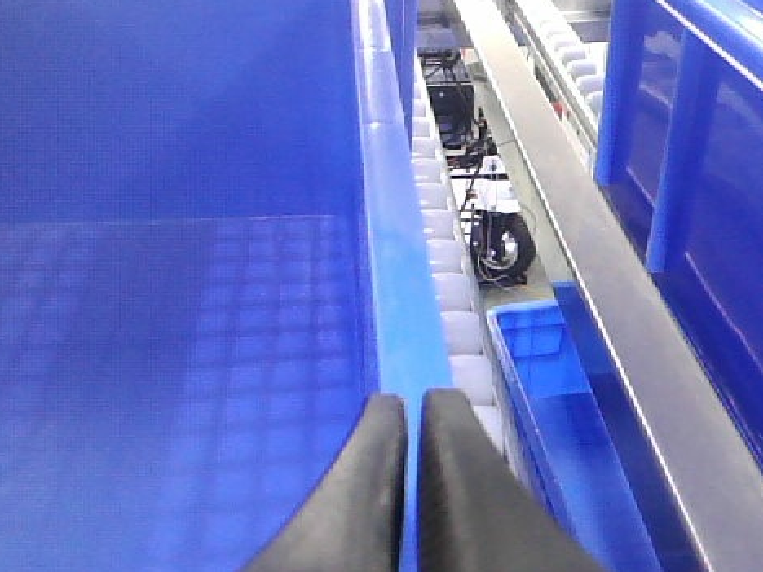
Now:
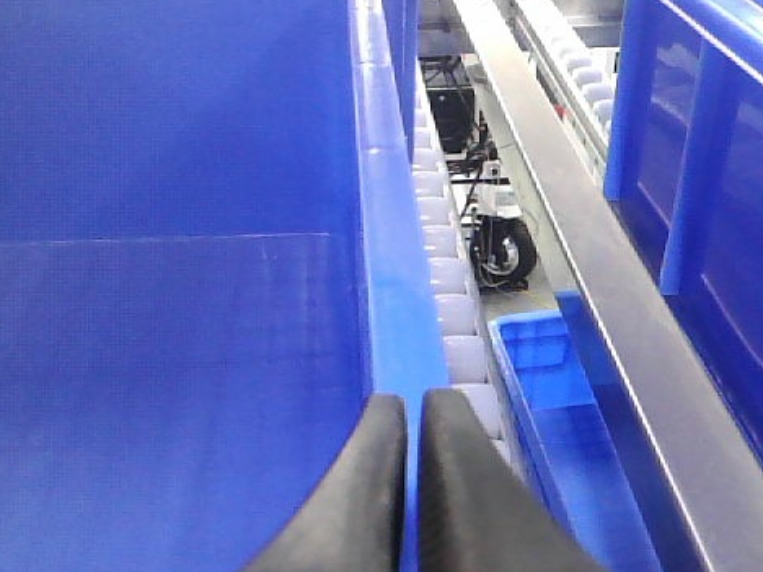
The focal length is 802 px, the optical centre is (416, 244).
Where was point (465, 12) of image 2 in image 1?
[463, 7]
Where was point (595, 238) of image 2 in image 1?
[585, 220]
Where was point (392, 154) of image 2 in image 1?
[391, 128]
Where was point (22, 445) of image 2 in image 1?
[38, 412]
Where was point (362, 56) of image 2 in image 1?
[364, 41]
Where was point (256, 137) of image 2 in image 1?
[260, 123]
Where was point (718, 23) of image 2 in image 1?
[698, 13]
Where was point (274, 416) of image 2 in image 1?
[278, 386]
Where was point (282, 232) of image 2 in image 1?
[285, 215]
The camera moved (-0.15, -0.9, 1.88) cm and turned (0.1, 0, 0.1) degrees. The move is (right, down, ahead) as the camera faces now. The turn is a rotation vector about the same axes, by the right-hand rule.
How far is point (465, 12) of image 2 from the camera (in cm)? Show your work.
In image 1: (463, 7)
Lens distortion: small
With the camera's turn undone = (463, 7) rotated by (-0.1, 0, -0.1) degrees = (463, 8)
Parallax in y = 8 - 12 = -4 px, too small to triangulate
Depth by eye ≈ 77.1 cm
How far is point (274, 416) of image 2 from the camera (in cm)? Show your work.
In image 1: (278, 386)
Lens distortion: small
With the camera's turn undone = (278, 386) rotated by (-0.1, 0, -0.1) degrees = (278, 388)
Parallax in y = 388 - 416 = -28 px
Pixels from centre = 388 - 244 = 144 px
Depth = (focal length · move down - pixels from centre · move ahead) / parallax = (802 · (-0.9) - 144 · 1.88) / (-28) = (-721.8 - 270.72) / (-28) = -992.52 / (-28) = 35.4 cm
